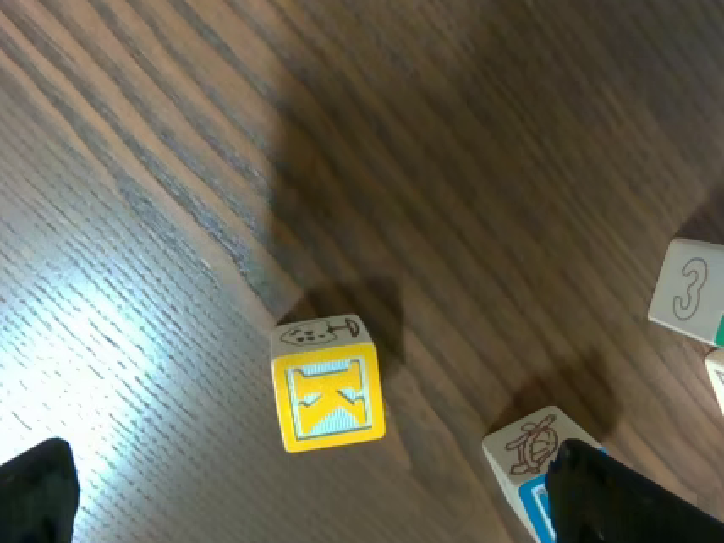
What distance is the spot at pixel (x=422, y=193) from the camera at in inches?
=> 7.0 in
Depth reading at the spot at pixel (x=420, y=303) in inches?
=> 7.3 in
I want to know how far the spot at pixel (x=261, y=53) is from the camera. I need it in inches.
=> 6.4 in
